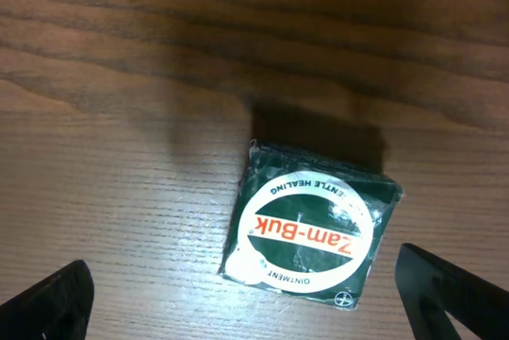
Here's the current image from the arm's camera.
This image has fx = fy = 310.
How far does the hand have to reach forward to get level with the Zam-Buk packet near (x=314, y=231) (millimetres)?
32 mm
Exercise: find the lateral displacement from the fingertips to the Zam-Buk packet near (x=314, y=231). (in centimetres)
3.2 cm right
